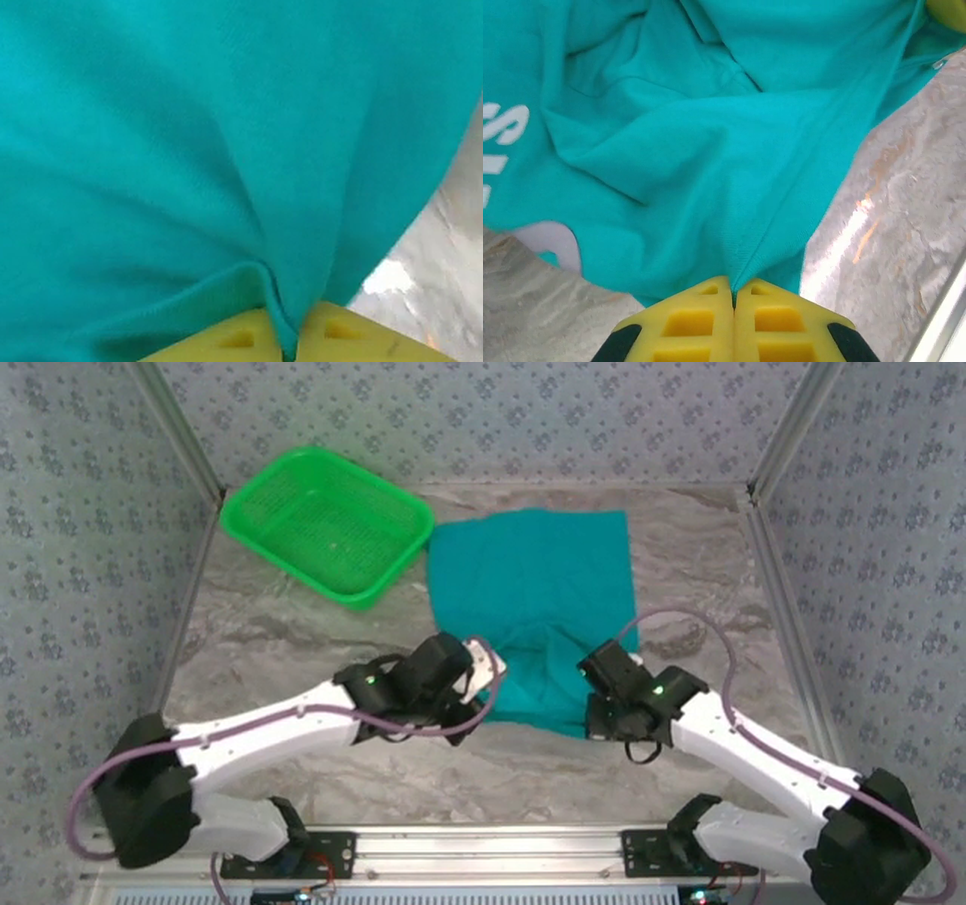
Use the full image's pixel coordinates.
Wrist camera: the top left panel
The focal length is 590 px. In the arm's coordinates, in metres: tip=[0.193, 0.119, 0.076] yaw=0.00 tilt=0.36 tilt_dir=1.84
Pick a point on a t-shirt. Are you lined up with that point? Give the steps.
T-shirt: pixel (144, 12)
Going straight down, the gripper lands at: (298, 277)
Offset right in the image: about -0.037 m
Offset up in the image: about 0.056 m
Image right, in the arm's axes = (cos(yaw), sin(yaw)) = (cos(0.00), sin(0.00)) = (1.000, 0.000)
Image up, in the arm's axes = (-sin(yaw), cos(yaw)) = (0.000, 1.000)
Move = offset right * image right + offset up * image up = -0.037 * (1.000, 0.000) + 0.056 * (0.000, 1.000) = (-0.037, 0.056) m
New position = tip + move = (0.193, 0.119) + (-0.037, 0.056) = (0.156, 0.175) m
Distance to move = sqrt((-0.037)^2 + 0.056^2) = 0.067 m
Lined up (within 0.02 m)? 0.067 >= 0.02, so no
